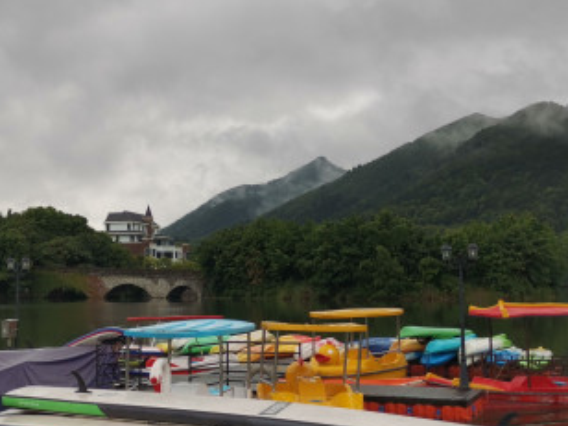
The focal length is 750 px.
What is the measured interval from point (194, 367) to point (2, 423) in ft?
44.9

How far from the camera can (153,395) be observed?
12.6m

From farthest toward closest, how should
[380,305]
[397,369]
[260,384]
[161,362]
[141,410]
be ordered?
[380,305], [397,369], [260,384], [161,362], [141,410]

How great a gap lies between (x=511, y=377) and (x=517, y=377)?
7.97ft

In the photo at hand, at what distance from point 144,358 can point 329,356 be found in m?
5.99

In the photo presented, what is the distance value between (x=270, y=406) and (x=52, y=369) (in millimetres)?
6783

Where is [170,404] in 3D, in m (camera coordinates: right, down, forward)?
(-1.77, 2.98, 11.72)

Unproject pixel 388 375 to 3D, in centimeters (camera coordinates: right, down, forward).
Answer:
(338, 530, 2484)

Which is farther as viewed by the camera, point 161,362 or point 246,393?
point 246,393

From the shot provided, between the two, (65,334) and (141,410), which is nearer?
(141,410)

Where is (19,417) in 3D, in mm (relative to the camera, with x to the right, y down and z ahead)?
(-4328, 3347, 12267)

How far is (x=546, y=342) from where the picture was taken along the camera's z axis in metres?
40.1

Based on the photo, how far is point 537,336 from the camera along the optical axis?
4271 centimetres

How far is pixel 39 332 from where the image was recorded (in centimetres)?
4666

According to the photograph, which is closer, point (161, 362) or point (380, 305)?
point (161, 362)

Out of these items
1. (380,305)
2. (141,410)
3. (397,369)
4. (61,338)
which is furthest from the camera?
(380,305)

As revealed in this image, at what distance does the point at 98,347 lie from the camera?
1742 cm

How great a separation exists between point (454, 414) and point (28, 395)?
10.7m

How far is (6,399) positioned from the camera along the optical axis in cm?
1267

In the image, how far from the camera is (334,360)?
2371 centimetres

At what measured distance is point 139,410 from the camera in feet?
37.7

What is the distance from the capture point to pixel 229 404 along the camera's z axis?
38.7ft

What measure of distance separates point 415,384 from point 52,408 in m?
13.4
